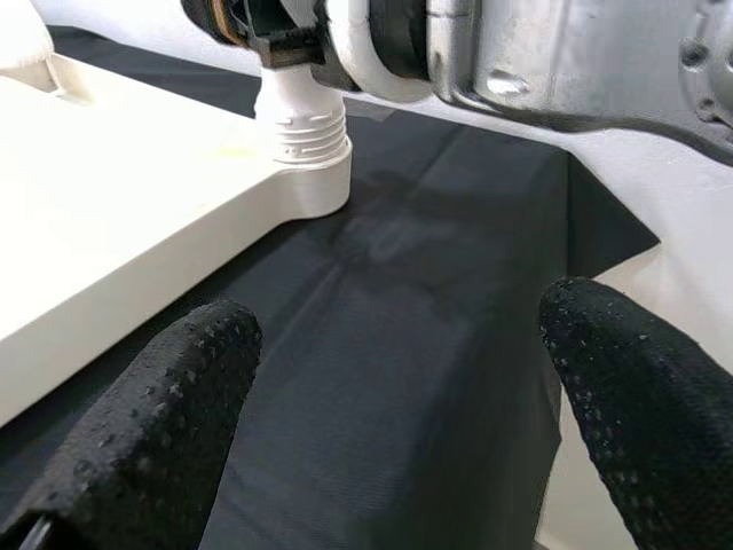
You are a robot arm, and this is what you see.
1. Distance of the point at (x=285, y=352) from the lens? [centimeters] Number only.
23.8
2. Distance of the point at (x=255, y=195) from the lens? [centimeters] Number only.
28.3
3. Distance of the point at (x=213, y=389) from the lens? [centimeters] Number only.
7.7
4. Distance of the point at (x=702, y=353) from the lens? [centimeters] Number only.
6.9
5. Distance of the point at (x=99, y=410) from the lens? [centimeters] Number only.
6.3
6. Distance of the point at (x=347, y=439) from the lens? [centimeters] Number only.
20.6
